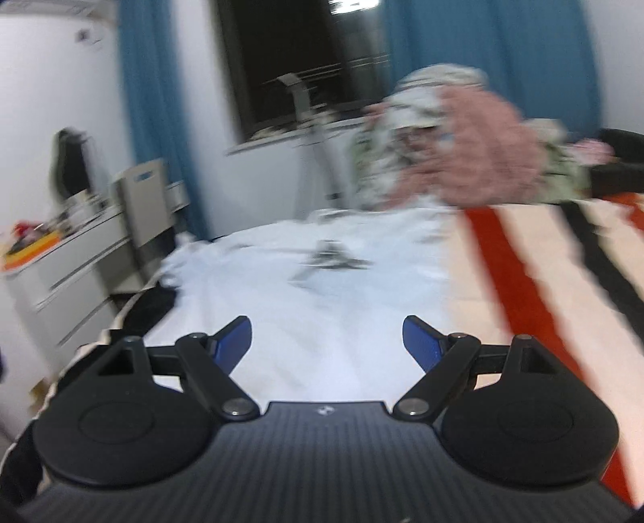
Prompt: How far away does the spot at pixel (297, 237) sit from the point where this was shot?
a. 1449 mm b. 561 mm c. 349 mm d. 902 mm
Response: b

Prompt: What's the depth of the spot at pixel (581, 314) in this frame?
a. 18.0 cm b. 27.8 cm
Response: b

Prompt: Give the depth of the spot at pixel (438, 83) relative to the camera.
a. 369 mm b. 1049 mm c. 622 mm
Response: b

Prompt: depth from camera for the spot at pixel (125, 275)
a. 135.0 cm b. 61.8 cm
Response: a

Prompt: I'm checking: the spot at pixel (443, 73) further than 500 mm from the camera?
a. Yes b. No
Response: a

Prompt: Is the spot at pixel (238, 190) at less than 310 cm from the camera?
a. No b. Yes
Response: b

